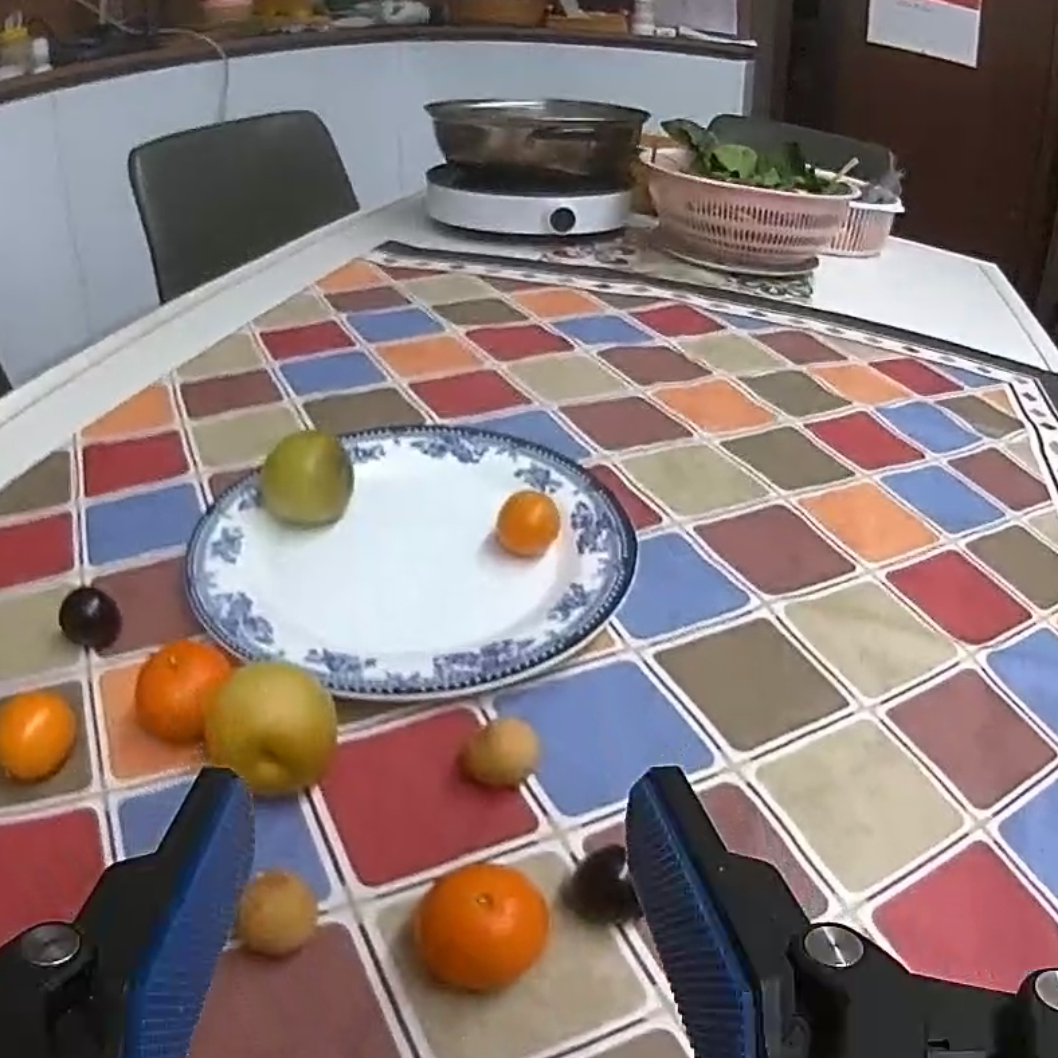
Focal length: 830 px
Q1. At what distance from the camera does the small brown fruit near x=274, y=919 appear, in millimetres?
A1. 230 mm

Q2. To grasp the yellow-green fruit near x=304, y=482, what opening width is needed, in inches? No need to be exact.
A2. 2 in

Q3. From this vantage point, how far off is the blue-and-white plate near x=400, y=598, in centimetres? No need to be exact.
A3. 38 cm

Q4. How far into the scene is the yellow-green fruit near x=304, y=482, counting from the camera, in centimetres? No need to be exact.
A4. 41 cm

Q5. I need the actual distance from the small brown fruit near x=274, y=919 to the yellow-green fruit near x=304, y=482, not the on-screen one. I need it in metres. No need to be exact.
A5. 0.23 m

